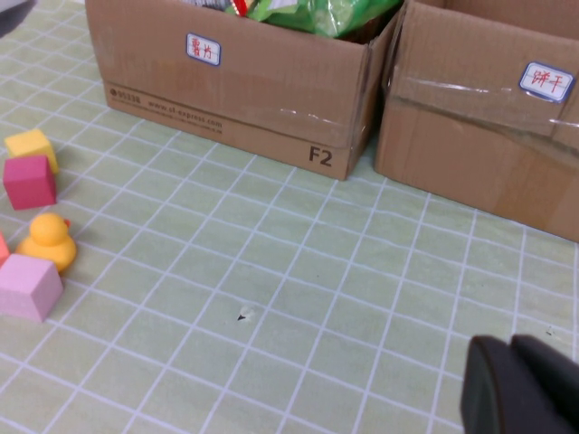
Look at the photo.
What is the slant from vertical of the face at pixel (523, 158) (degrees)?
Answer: 5
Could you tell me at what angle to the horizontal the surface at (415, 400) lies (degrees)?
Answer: 0
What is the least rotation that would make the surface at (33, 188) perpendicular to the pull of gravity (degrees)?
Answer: 90
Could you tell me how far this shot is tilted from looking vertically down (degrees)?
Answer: 48
